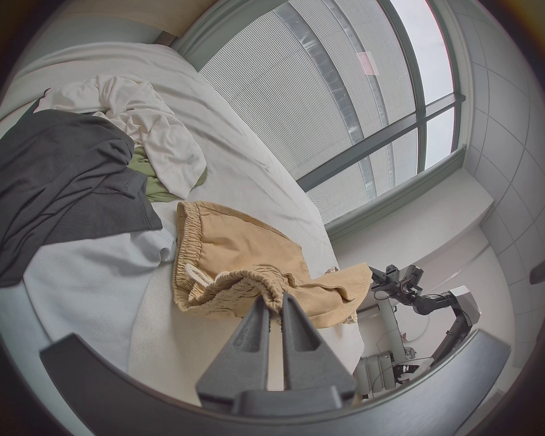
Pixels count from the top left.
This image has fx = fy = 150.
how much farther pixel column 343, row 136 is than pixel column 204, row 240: 0.978 meters
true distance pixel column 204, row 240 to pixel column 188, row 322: 0.116 meters
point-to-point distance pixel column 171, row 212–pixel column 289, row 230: 0.447 meters
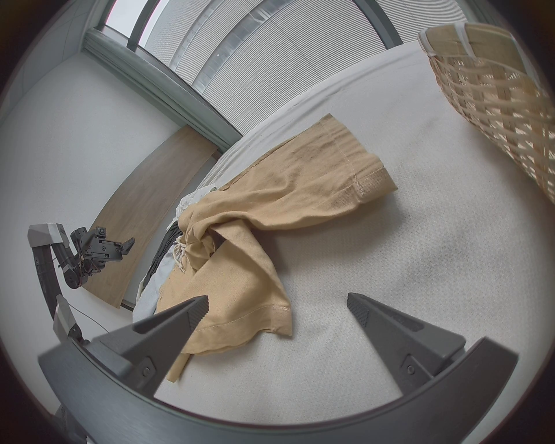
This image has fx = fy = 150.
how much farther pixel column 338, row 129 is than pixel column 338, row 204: 0.075 meters
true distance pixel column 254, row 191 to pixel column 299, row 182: 0.057 meters
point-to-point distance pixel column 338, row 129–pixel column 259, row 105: 1.185 meters
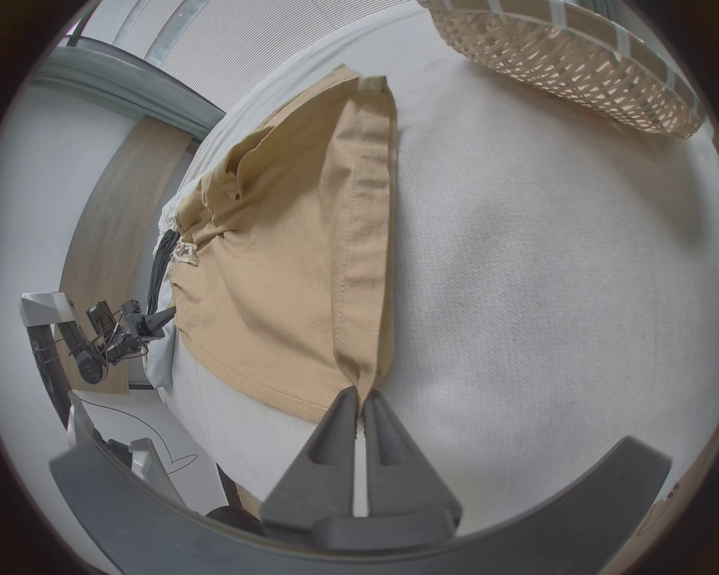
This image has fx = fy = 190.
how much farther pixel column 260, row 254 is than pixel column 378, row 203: 0.078 meters
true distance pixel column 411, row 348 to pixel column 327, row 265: 0.075 meters
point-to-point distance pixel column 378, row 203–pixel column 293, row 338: 0.101 meters
